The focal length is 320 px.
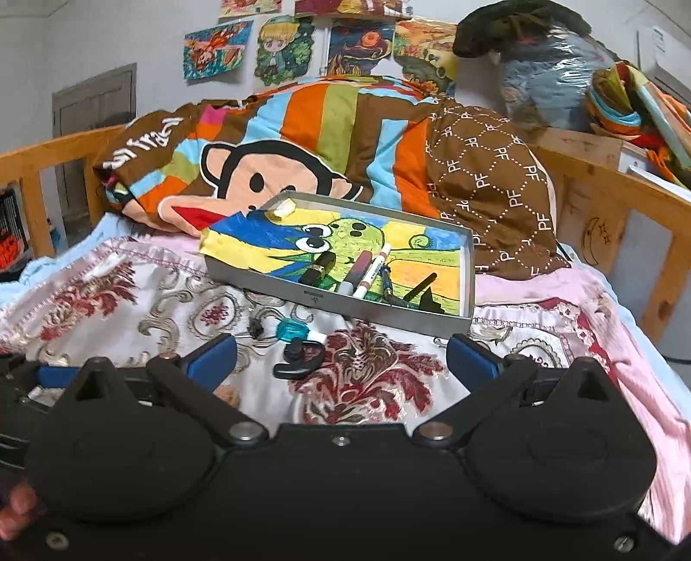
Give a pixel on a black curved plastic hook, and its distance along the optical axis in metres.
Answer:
(298,358), 0.326 metres

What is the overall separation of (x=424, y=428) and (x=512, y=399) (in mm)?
28

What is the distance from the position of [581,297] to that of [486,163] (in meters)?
0.370

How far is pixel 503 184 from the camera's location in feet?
2.078

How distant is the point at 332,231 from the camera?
616mm

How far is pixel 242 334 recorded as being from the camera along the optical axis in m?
0.362

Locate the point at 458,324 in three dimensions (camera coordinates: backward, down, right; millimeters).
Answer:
(-369, 66, 134)

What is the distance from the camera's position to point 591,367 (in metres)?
0.073

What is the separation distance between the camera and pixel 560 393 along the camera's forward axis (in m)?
0.063

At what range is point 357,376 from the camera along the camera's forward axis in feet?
0.992

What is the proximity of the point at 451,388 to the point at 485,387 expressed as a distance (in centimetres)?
24.6

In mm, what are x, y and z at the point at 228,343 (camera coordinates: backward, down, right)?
(-117, 29, -46)

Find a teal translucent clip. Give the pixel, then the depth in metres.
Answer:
[295, 332], 0.356 metres

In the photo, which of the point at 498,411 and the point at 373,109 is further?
the point at 373,109

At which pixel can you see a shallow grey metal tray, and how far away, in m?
(337, 302), 0.390 m

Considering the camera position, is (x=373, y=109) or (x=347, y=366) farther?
(x=373, y=109)

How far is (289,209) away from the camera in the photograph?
0.661 metres

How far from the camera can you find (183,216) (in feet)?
1.839

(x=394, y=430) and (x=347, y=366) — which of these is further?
(x=347, y=366)

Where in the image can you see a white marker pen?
(372, 272)

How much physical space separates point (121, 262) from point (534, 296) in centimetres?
72.2
